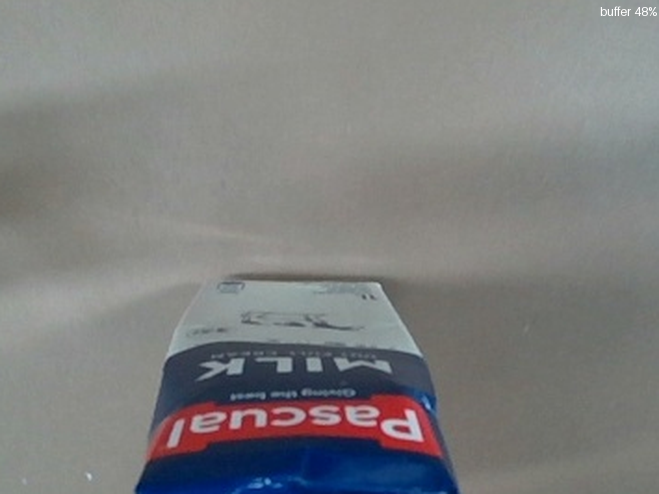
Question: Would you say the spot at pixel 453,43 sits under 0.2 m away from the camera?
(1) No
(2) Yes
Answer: 1

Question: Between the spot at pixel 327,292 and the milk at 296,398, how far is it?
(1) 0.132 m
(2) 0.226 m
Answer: 1

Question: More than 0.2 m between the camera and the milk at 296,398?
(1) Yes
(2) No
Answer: 2

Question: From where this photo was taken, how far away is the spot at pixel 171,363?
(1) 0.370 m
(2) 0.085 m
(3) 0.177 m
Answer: 3

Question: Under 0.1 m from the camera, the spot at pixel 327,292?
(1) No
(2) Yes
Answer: 1

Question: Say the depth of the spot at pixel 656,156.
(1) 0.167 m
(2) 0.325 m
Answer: 2

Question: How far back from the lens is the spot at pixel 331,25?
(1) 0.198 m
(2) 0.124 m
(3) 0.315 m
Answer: 3

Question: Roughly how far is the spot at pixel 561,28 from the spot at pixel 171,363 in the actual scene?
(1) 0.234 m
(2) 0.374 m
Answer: 1

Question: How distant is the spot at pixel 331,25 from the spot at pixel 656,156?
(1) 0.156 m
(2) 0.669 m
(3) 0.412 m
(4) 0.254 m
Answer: 1

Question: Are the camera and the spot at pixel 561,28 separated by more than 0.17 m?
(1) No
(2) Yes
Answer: 2

